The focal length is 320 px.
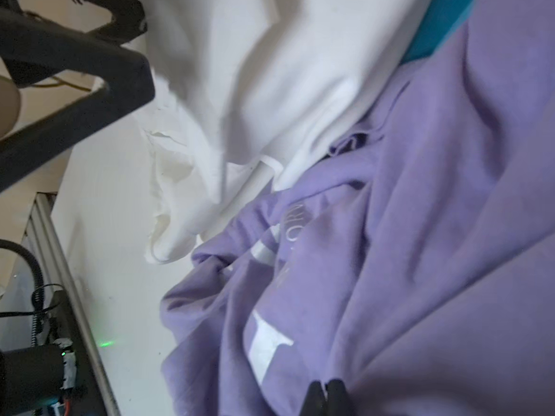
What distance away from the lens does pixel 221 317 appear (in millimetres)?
162

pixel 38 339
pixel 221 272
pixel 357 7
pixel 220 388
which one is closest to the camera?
pixel 357 7

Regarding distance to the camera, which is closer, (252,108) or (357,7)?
(357,7)

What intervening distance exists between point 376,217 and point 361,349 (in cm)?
4.3

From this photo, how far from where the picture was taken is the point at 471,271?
3.35 inches

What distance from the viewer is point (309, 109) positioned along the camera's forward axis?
143 mm

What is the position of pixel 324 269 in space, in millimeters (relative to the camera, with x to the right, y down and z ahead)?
(19, 22, 122)

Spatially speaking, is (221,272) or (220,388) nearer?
(220,388)

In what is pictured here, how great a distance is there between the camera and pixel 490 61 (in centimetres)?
9.1

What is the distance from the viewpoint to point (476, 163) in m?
0.092

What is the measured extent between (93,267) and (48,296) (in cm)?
15.1

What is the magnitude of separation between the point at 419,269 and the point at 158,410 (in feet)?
0.973

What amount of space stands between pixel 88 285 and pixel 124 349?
5.08 inches

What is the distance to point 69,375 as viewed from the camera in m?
0.404

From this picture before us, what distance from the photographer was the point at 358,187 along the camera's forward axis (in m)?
0.140

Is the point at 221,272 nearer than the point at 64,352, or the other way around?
the point at 221,272

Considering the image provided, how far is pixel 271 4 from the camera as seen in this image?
0.114m

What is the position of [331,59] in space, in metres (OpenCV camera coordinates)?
(0.022, -0.054, 0.123)

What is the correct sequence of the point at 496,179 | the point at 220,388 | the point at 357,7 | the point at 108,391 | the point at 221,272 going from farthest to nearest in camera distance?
the point at 108,391 → the point at 221,272 → the point at 220,388 → the point at 357,7 → the point at 496,179

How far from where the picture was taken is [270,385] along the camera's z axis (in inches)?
5.29

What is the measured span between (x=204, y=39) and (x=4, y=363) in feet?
1.363

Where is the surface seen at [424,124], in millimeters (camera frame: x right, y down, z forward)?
(50, -27, 103)

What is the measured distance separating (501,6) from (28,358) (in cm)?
50.6
